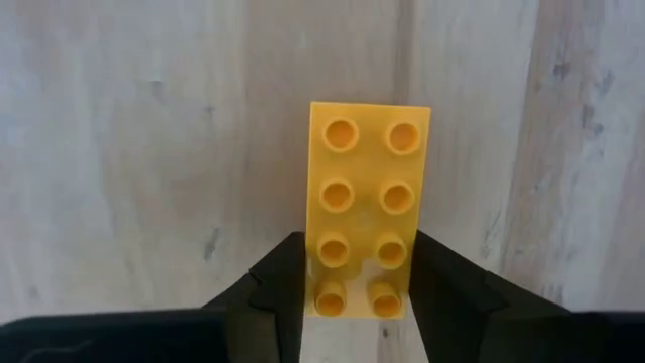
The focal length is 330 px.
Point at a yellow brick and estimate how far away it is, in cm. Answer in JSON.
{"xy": [365, 222], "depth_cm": 8.9}
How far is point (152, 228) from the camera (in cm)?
11.0
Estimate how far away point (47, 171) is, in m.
0.10
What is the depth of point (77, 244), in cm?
10.9
